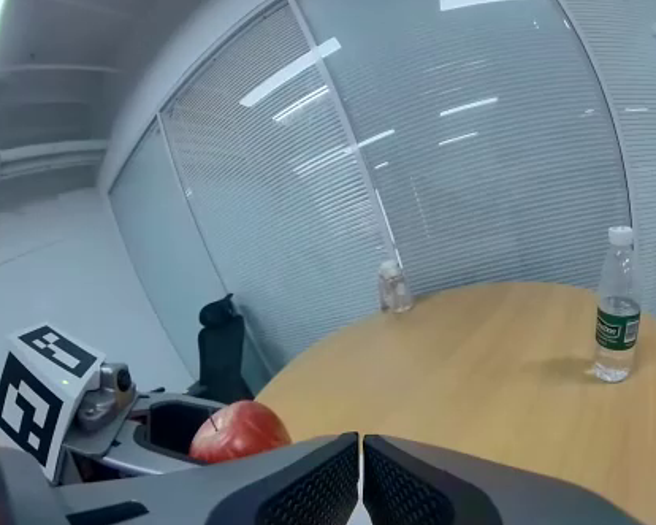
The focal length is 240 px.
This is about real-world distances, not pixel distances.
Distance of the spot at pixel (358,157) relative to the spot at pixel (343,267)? 48 cm
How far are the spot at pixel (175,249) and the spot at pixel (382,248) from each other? 144 cm
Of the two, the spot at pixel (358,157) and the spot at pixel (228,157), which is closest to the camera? the spot at pixel (358,157)
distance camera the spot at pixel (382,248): 103 cm
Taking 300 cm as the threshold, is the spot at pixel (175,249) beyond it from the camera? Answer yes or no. no
